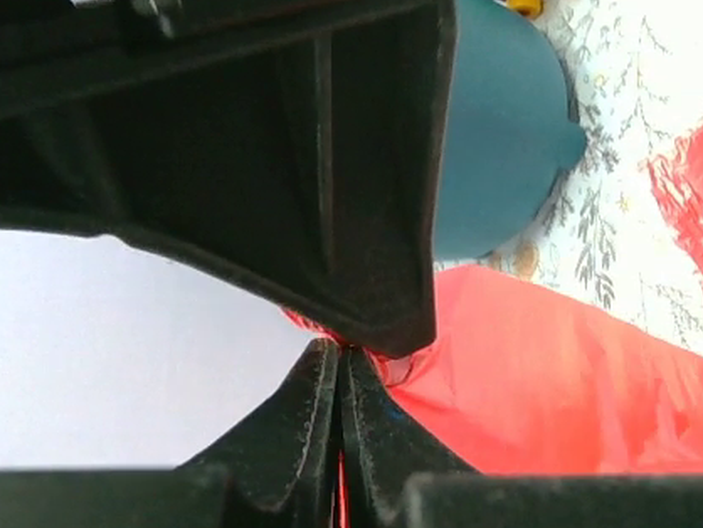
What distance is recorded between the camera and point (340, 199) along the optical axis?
0.400ft

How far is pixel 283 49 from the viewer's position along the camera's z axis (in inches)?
4.08

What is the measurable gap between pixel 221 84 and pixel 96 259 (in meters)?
0.51

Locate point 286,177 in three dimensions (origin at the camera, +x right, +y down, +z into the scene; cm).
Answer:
(-1.1, -1.5, 11.5)

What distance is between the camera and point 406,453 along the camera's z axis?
0.08 m

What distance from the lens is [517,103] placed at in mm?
442

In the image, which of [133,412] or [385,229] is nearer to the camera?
[385,229]

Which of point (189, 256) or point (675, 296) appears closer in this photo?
point (189, 256)

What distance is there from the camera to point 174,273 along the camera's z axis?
600 millimetres

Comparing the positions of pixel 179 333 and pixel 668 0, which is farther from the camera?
pixel 179 333

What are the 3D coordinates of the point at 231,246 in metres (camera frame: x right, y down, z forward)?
(-0.021, -0.003, 0.114)

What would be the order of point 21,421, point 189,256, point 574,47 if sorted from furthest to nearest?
point 21,421 > point 574,47 > point 189,256

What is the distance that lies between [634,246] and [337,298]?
0.35 metres

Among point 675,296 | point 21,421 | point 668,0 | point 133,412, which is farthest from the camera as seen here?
point 133,412

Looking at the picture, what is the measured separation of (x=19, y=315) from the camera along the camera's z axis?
542 millimetres

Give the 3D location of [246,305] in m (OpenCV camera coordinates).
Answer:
(-0.100, 0.039, 0.625)

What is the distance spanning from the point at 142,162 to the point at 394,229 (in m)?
0.05

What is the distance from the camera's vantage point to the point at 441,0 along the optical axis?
10.3 centimetres

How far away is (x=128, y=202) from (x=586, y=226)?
41.9cm

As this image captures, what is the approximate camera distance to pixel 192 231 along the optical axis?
0.11 metres

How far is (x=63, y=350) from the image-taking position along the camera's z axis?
1.815 feet

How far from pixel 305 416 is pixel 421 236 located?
2.01 inches

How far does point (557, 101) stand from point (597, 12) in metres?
0.08
